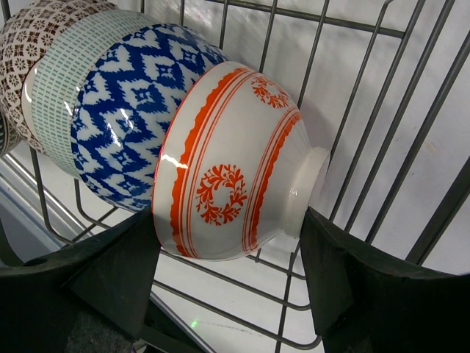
[INFO] distance from fingertips to the brown patterned bowl near 31,29: 14.2 centimetres
